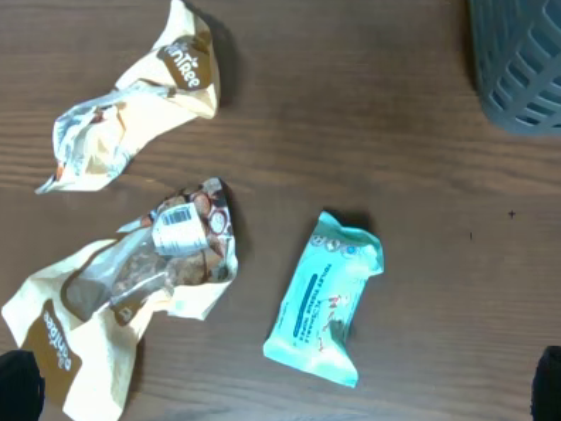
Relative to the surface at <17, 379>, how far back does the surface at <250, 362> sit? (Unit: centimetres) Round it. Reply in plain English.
It's 29 cm deeper.
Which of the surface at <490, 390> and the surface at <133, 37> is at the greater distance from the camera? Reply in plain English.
The surface at <133, 37> is deeper.
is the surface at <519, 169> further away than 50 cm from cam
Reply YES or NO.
NO.
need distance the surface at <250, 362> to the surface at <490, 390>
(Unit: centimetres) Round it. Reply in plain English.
Straight line: 19 cm.
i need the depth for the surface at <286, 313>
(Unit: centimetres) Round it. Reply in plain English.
35 cm or so.
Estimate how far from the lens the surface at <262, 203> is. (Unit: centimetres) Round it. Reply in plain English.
Estimated at 40 cm.
